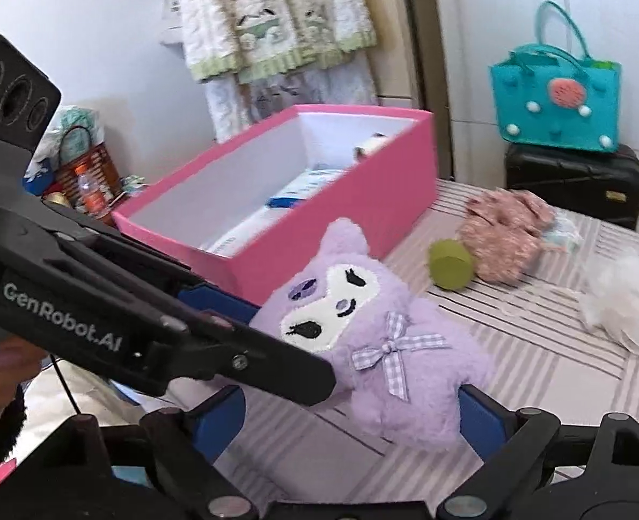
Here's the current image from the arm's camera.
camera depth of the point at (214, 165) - 0.448 meters
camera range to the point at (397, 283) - 0.164 meters
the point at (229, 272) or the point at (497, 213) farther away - The point at (497, 213)
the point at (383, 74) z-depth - 1.255 meters
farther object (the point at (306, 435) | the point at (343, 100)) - The point at (343, 100)
